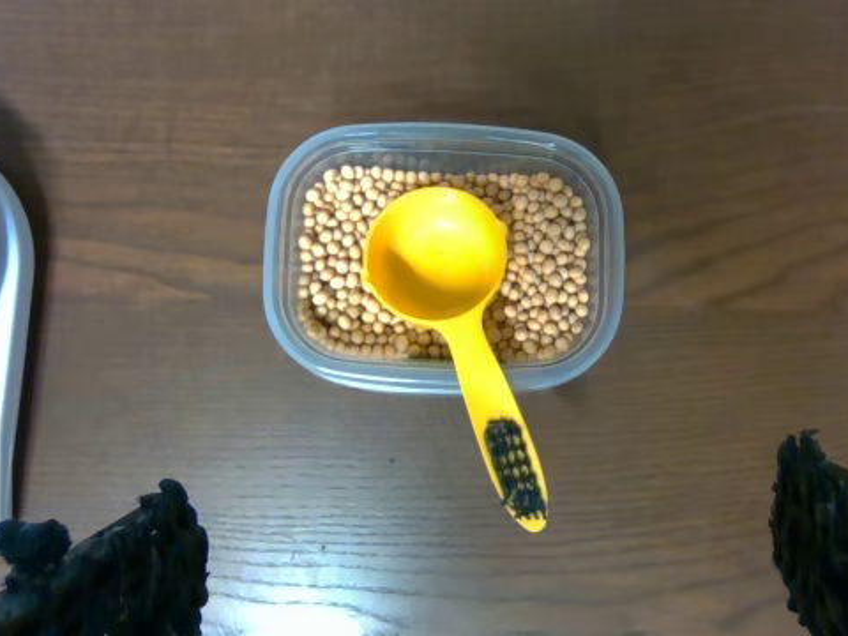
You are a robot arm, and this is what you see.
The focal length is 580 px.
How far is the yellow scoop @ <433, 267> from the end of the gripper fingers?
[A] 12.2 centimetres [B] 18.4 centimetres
B
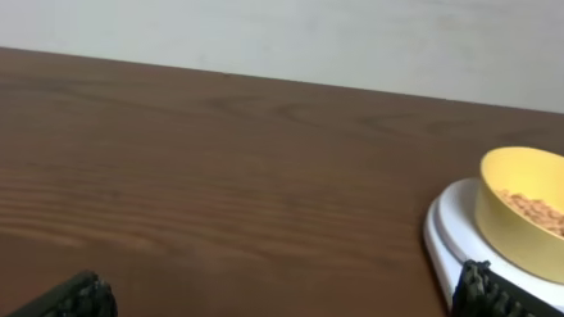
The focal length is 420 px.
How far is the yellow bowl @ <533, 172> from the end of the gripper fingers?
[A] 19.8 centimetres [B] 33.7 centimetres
B
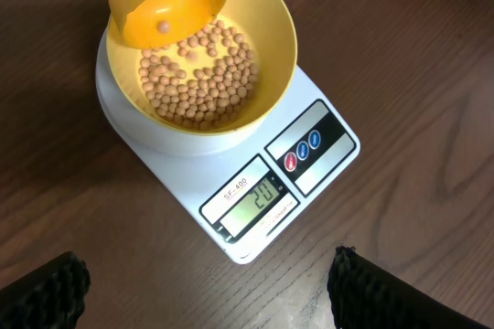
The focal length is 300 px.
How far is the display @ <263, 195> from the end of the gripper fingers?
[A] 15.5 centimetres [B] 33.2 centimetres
A
